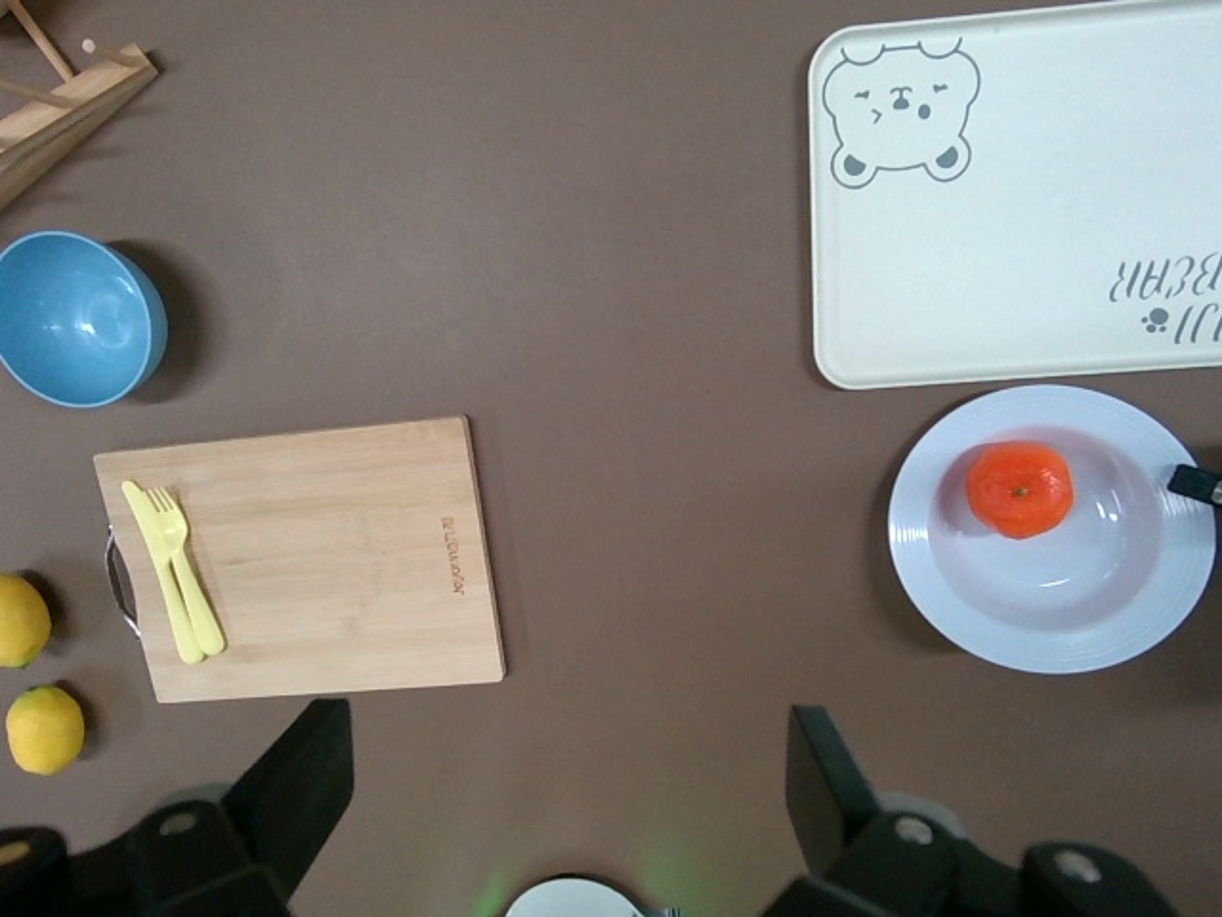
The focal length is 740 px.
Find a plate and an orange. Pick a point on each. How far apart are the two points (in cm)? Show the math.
Plate: at (1079, 597), depth ≈ 62.1 cm
Orange: at (1020, 482), depth ≈ 56.7 cm
Gap in the image plane ≈ 12.7 cm
Depth gap = 62.1 - 56.7 = 5.4 cm
Distance = sqrt(gap in the image plane^2 + depth gap^2) = sqrt(12.7^2 + 5.4^2) = 13.8 cm
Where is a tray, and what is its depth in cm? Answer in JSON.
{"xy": [1016, 195], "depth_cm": 56.2}
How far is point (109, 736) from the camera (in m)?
0.71
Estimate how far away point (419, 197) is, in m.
0.59
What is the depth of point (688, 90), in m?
0.56
